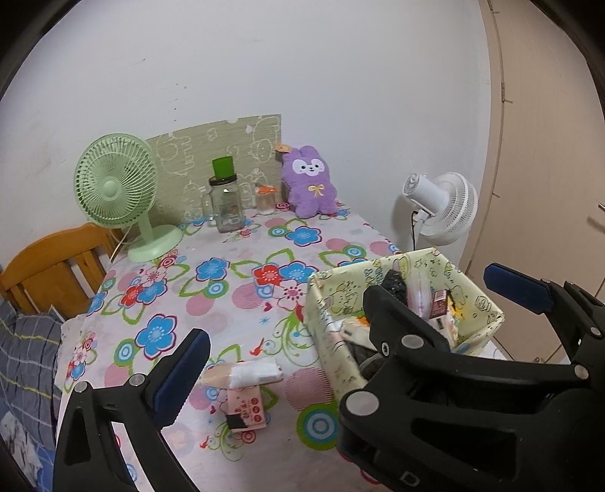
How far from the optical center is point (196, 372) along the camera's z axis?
0.297 ft

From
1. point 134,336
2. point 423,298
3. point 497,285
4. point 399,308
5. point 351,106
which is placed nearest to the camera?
point 399,308

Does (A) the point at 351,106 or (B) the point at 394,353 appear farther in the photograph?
(A) the point at 351,106

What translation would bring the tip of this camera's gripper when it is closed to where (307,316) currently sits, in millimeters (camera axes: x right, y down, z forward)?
(4, 30, 152)

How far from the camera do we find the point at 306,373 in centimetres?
26.4

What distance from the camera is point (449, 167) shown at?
85.7 centimetres

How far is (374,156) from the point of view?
28.89 inches

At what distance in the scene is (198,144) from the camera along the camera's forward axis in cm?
54.2

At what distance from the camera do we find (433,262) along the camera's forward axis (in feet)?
0.974

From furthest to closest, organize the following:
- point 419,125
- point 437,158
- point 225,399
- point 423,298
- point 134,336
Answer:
point 437,158 > point 419,125 > point 134,336 > point 423,298 > point 225,399

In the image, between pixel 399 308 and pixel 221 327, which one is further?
pixel 221 327

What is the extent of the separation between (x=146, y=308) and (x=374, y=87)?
884 millimetres

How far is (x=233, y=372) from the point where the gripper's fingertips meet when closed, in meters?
0.155

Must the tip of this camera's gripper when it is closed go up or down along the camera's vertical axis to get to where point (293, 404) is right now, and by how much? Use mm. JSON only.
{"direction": "down", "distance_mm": 124}

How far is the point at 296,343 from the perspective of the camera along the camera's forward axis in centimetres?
30.2

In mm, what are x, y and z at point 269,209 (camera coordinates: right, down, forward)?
(-102, -155, 647)

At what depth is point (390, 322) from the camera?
0.083m

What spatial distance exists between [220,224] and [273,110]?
0.361 m

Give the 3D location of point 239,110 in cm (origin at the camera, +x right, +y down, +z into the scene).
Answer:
(-18.0, -42.7, 52.7)

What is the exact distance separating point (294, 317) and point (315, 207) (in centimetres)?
35.3

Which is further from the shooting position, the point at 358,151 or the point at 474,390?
the point at 358,151

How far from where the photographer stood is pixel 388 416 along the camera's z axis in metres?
0.043

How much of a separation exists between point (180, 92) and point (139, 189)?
319 mm

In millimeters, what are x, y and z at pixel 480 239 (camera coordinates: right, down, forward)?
(973, -138, 1019)

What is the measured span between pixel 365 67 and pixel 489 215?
94.4cm

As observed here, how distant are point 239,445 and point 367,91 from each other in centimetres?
90.4

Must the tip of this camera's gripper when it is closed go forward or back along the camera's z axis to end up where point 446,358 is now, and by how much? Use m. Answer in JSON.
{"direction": "back", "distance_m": 0.076}
